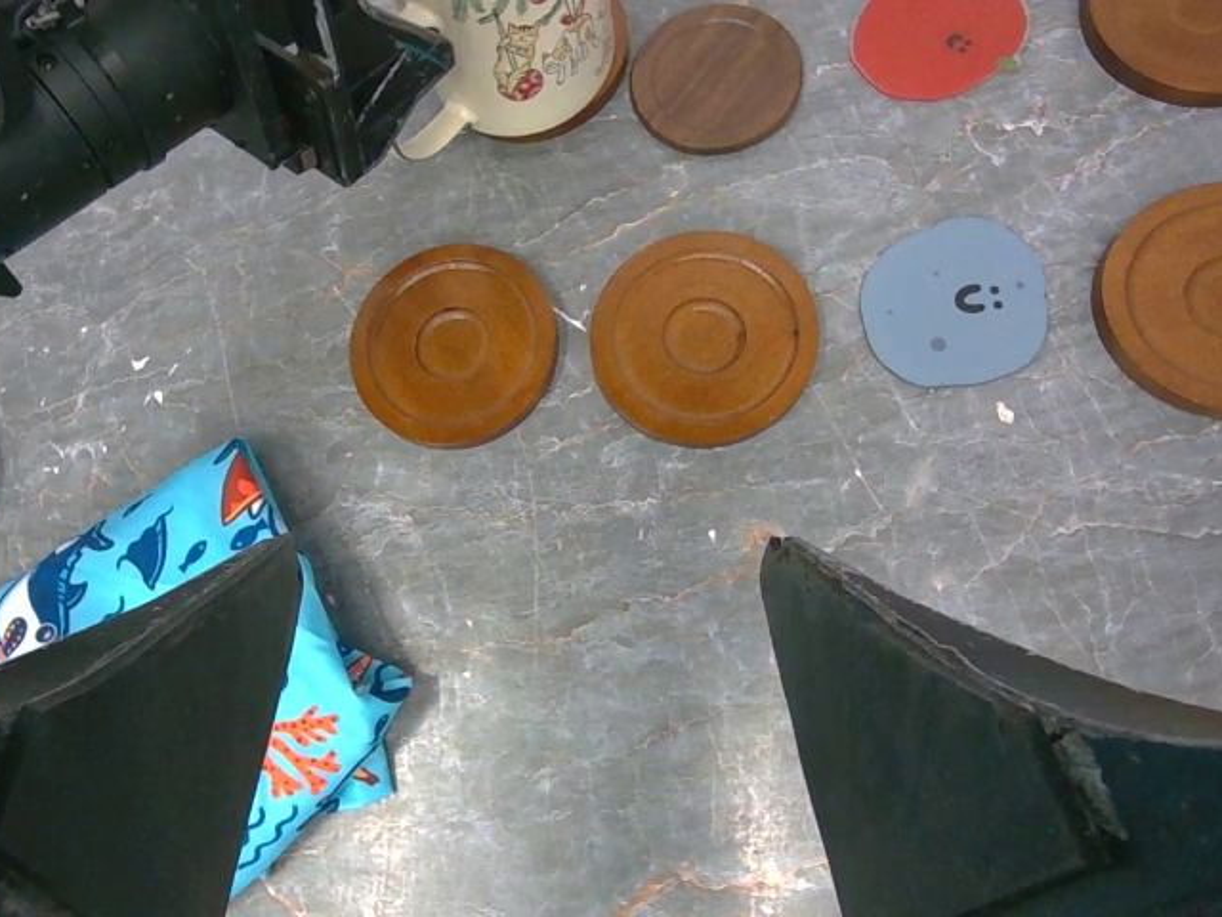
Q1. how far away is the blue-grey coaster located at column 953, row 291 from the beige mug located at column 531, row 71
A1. 22.7cm.

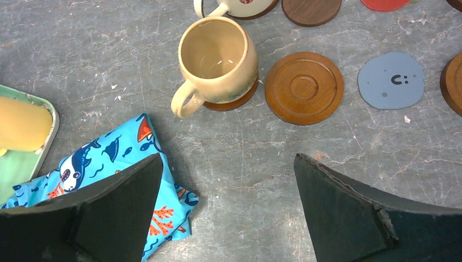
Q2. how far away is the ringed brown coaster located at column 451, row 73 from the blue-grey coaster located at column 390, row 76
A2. 6.8cm.

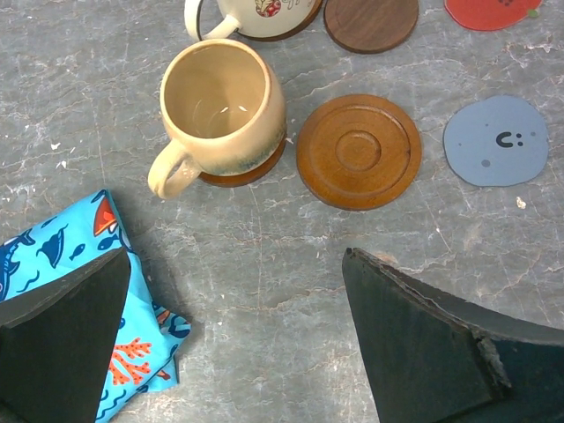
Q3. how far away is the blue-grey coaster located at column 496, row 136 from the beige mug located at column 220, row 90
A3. 24.6cm.

